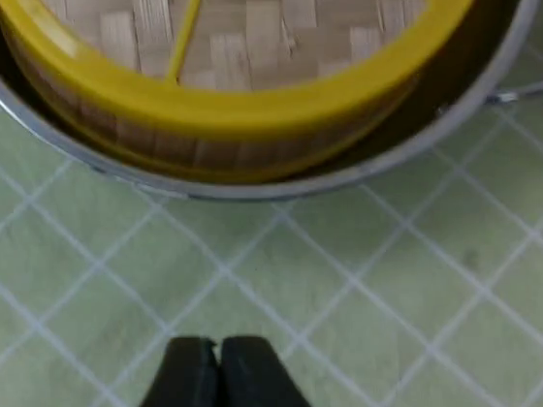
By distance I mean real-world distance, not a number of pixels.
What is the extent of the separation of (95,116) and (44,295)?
3.80 inches

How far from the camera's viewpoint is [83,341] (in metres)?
0.386

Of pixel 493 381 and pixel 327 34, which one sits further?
pixel 493 381

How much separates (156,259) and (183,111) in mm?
101

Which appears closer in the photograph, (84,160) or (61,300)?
(84,160)

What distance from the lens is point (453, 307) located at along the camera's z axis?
413mm

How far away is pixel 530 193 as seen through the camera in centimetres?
43.3

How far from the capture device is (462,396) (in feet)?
1.317

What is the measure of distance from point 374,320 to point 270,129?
122 mm

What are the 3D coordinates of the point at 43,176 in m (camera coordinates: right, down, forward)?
(-0.107, -0.012, 0.405)

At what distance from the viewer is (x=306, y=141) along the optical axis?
0.345m

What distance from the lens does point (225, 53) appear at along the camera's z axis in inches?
12.80

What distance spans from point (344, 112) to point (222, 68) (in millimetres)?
49

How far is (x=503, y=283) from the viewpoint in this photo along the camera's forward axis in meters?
0.419

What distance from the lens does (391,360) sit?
0.402m

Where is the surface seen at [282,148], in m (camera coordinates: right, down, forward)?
(0.004, -0.021, 0.345)

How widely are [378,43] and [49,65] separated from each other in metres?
0.124

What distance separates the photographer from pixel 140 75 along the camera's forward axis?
12.66 inches

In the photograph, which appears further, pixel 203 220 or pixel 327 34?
pixel 203 220

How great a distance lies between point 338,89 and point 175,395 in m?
0.244

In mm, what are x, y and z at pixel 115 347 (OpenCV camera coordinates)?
(-69, 64, 387)
